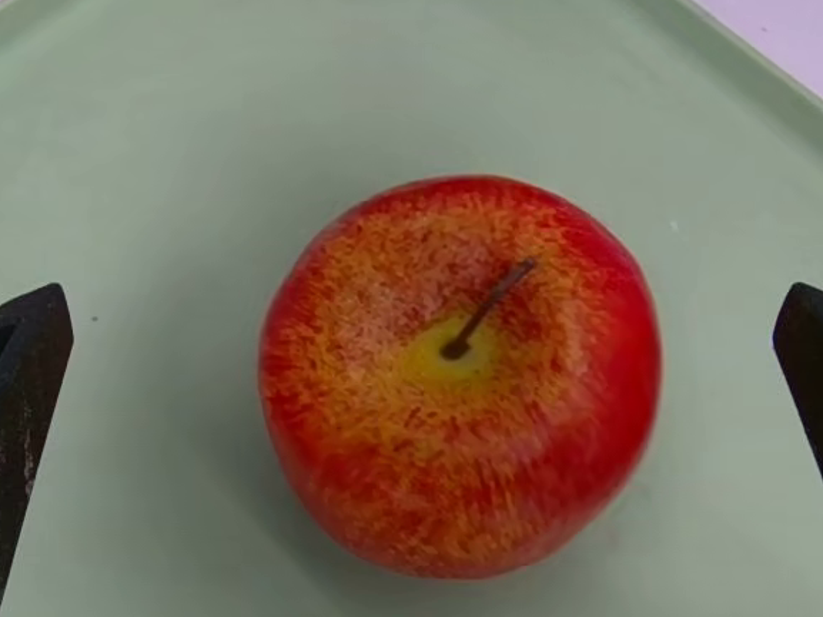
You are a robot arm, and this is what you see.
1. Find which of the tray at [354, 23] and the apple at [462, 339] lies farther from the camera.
tray
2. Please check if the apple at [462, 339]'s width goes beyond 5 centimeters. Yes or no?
yes
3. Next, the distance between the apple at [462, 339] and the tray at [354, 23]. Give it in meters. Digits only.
0.143
